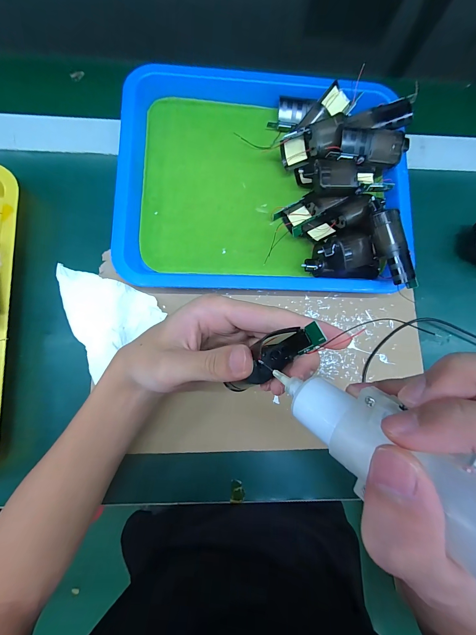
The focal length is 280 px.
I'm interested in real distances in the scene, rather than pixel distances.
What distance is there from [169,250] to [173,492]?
264mm

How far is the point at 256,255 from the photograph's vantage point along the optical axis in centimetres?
32.5

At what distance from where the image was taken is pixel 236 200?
1.090ft

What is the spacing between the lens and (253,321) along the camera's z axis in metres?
0.168

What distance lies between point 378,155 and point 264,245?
16.2cm

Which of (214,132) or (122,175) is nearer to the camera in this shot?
(122,175)

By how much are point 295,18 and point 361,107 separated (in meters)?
0.590

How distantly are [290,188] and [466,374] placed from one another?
0.309m

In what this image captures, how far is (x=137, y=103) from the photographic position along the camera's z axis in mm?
316

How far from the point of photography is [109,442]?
222mm

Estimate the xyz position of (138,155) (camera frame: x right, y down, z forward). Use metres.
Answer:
(-0.114, -0.185, 0.315)

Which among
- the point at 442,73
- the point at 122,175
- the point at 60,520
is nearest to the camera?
the point at 60,520

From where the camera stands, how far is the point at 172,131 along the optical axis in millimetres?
337

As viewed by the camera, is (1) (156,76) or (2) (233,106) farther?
(2) (233,106)

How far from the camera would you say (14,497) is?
234mm

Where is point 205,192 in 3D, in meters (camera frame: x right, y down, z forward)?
(-0.039, -0.150, 0.331)

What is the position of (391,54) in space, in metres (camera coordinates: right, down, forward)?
(0.384, -0.656, 0.686)

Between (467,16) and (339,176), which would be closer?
(339,176)

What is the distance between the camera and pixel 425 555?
0.254 feet

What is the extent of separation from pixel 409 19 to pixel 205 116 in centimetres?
68.2

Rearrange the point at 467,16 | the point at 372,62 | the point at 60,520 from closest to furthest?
the point at 60,520, the point at 372,62, the point at 467,16

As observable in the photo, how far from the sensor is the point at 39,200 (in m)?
0.331

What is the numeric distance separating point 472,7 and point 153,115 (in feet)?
3.769
